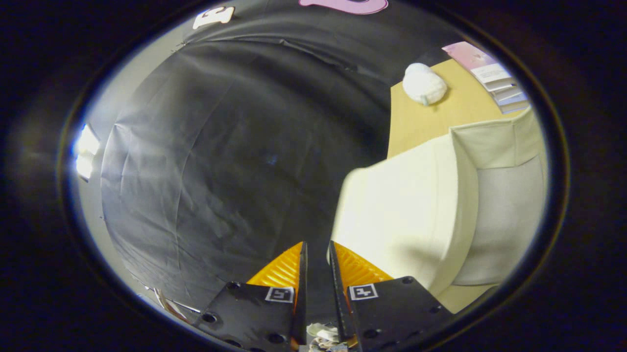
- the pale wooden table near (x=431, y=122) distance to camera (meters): 0.35
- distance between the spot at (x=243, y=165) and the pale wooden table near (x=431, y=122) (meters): 0.60
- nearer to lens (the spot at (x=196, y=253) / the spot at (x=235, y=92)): spot at (x=196, y=253)
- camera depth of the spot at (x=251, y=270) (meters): 0.47
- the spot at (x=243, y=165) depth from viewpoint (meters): 0.48
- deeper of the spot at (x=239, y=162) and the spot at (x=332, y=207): spot at (x=332, y=207)
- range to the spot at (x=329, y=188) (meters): 0.58
